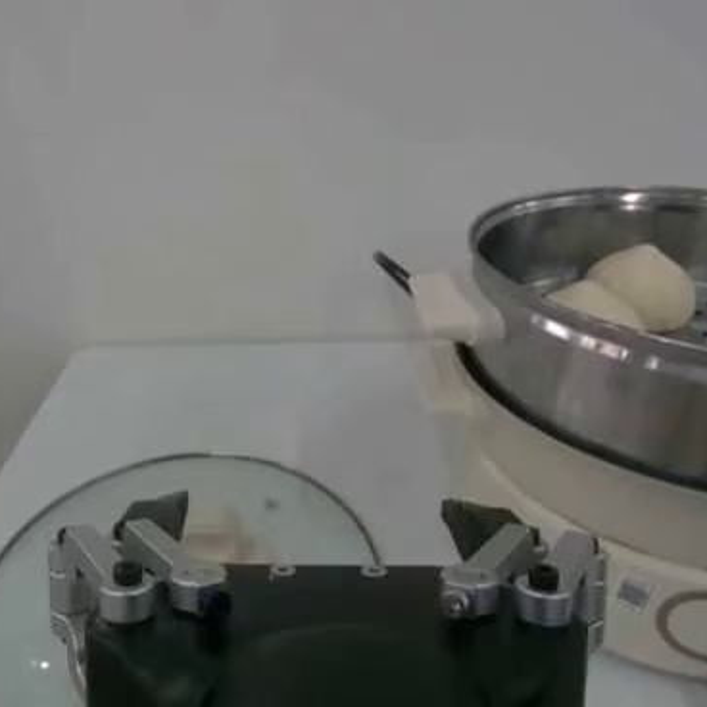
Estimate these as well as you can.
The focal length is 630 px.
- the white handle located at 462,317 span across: 4.8 cm
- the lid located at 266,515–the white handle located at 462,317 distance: 22.9 cm
